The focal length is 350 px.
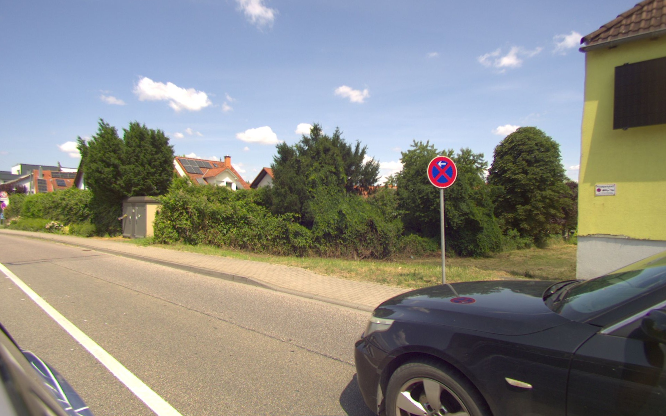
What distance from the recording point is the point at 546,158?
33.1m

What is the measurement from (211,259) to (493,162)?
35.2 m

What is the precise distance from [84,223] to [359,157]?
18.8 metres

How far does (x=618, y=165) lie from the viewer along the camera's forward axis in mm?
6230

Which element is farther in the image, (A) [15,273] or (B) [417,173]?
(B) [417,173]

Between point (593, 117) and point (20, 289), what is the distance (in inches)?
456

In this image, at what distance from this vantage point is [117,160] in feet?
60.7

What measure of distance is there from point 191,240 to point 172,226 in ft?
3.22

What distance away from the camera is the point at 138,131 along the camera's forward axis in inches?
743

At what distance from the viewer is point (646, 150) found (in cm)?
601

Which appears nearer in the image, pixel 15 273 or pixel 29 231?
pixel 15 273

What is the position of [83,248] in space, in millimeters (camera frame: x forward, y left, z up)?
(15567, 10980, -1800)

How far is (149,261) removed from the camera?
426 inches

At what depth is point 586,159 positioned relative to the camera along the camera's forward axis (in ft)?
21.6

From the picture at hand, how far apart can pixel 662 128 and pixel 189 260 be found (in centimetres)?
1119

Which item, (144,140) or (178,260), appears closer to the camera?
(178,260)

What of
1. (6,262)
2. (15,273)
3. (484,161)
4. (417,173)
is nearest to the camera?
(15,273)

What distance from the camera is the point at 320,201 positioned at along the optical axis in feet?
65.4

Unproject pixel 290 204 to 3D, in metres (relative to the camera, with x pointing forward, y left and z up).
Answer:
(19.54, 2.11, 0.15)

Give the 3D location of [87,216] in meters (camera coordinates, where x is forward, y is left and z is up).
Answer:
(22.86, 15.89, -0.65)

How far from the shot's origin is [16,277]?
841cm

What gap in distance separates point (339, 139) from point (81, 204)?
17428mm

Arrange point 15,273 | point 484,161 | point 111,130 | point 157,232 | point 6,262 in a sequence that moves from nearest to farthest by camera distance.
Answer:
point 15,273 < point 6,262 < point 157,232 < point 111,130 < point 484,161
